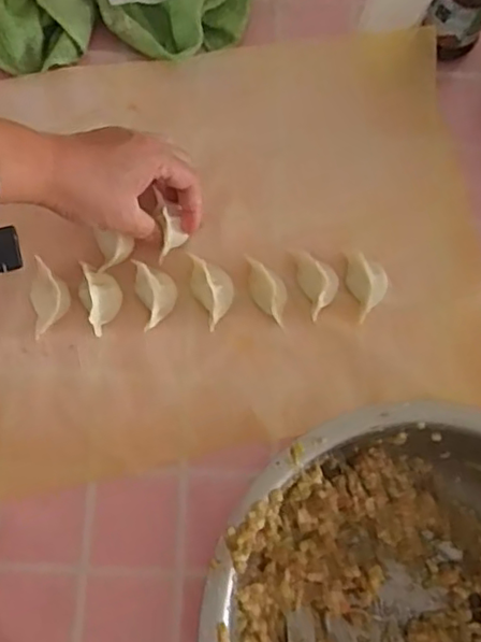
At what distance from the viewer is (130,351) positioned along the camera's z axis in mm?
517

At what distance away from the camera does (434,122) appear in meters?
0.571

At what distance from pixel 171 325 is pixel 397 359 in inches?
7.05

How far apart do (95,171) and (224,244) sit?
0.466ft

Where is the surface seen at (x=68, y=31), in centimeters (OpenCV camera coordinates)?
(-14.7, -24.6, 55.1)

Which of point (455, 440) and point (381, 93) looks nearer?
point (455, 440)

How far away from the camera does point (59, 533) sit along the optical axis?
486 millimetres

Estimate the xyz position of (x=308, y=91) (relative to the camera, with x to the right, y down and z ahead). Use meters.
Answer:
(0.058, -0.196, 0.565)

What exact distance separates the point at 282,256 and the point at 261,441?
0.149 metres

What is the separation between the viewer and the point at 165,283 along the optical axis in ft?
1.683

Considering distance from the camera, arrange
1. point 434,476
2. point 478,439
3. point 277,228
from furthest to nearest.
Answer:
point 277,228 > point 434,476 > point 478,439

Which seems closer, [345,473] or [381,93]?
[345,473]

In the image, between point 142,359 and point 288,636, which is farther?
point 142,359

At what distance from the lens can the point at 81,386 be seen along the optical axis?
1.672 feet

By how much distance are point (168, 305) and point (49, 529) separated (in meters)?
0.185

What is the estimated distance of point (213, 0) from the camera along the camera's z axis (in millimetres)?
551

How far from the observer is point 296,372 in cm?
52.1

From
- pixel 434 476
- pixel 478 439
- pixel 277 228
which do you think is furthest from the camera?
pixel 277 228

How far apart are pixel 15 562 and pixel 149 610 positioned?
10.2 centimetres

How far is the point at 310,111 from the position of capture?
564mm

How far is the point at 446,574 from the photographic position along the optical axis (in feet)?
1.624

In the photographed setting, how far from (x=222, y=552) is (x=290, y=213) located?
273mm

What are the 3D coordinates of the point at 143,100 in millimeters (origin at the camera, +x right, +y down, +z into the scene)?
(-84, -191, 568)
